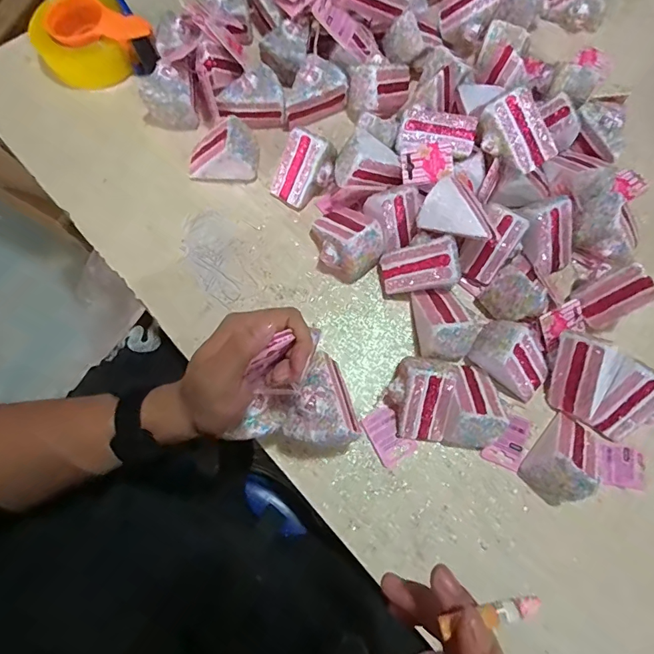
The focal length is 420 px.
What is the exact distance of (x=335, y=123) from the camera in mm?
587

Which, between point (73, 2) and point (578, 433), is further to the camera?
point (73, 2)

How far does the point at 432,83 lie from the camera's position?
514 millimetres

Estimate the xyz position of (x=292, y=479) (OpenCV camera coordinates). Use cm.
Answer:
(-3.7, 16.9, 47.4)

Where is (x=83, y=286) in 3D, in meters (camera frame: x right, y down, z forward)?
(-0.518, -0.088, 0.920)

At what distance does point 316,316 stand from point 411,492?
229 mm

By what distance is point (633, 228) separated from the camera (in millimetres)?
518

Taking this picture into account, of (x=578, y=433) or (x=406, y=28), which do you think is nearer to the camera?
(x=578, y=433)

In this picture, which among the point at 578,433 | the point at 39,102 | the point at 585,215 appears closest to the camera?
the point at 578,433

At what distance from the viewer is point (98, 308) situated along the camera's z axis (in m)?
0.879

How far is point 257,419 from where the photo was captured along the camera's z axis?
16.39 inches

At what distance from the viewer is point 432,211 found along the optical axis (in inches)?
18.90

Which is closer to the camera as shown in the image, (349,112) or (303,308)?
(303,308)

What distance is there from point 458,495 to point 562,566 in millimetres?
134

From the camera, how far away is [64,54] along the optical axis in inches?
22.49

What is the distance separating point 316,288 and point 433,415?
0.206 meters

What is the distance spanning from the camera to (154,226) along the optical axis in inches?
21.41

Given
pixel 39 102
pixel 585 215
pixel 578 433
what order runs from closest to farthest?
pixel 578 433, pixel 585 215, pixel 39 102

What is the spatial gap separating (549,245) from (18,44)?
0.793 metres

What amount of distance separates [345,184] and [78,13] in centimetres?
43.3

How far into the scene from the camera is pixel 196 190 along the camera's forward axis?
0.559m

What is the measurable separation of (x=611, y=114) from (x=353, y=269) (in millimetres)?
397

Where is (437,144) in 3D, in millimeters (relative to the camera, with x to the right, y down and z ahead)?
(132, -217, 493)
